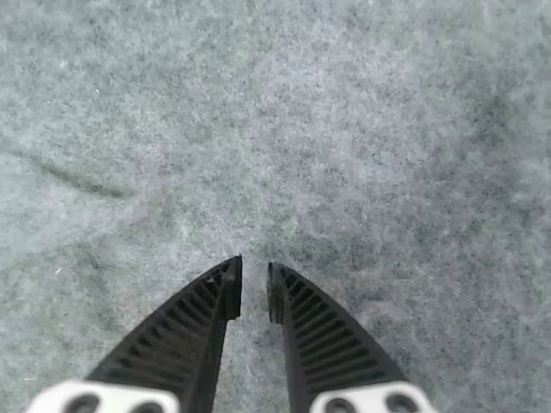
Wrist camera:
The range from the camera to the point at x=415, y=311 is 5.7in.
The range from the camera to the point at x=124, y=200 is 5.9in.
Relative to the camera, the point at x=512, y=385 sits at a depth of 5.6in.
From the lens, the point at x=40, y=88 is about 6.2in away.
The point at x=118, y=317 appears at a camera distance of 5.7in.
